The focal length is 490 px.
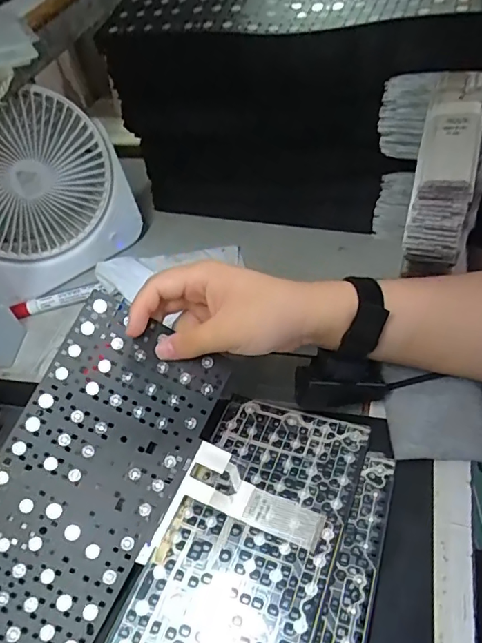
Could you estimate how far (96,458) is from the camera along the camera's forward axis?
360 millimetres

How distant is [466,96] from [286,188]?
0.735ft

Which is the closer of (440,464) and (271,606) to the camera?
(271,606)

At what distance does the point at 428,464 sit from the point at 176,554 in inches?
7.77

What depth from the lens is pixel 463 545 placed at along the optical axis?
321 millimetres

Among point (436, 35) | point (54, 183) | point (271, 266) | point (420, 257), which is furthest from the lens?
point (271, 266)

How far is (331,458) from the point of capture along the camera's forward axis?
370 mm

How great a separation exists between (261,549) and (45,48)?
0.431 metres

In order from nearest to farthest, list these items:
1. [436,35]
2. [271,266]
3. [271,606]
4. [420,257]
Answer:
[271,606]
[436,35]
[420,257]
[271,266]

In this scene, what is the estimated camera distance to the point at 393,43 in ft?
1.335

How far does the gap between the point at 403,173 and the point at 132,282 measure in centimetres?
30.3

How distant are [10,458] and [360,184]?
421 mm

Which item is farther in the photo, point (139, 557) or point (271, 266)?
point (271, 266)

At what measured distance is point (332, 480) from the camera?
35.7 cm

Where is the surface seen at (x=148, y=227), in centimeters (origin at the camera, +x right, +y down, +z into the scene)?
(-11.9, -11.9, 65.5)

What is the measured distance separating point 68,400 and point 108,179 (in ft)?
0.935

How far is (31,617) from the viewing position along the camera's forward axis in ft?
1.040

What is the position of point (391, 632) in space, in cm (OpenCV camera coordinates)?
(9.4, 19.4, 28.6)

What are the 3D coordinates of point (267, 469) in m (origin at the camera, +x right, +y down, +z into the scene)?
(0.021, 0.116, 0.372)

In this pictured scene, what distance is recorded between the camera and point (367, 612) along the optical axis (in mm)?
295

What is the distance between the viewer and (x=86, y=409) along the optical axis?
14.36 inches

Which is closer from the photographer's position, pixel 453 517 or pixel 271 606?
pixel 271 606

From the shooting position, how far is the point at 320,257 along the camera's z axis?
581 mm
